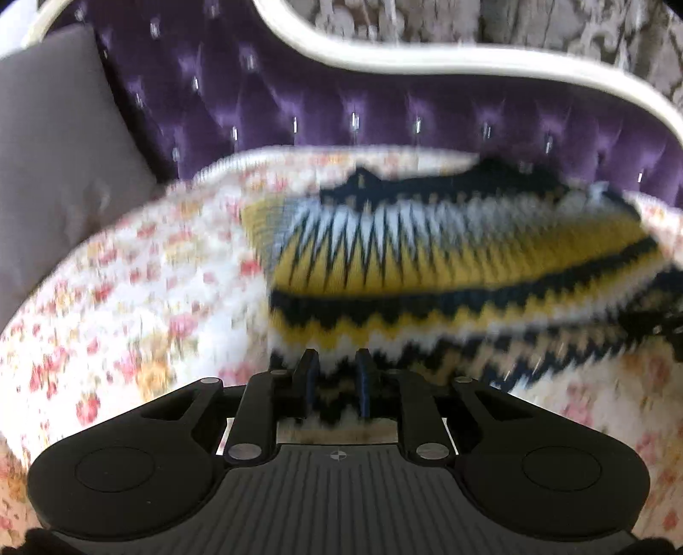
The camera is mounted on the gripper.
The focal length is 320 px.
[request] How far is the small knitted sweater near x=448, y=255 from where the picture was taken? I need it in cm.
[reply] 19.4 centimeters
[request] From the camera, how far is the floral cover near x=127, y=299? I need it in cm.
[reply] 21.0 centimeters
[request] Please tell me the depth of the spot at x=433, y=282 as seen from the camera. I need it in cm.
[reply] 18.0 centimeters
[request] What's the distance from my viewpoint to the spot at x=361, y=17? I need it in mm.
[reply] 344 millimeters
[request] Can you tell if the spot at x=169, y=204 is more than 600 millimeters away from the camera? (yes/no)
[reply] no
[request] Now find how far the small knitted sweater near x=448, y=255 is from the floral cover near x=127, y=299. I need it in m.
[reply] 0.239 meters
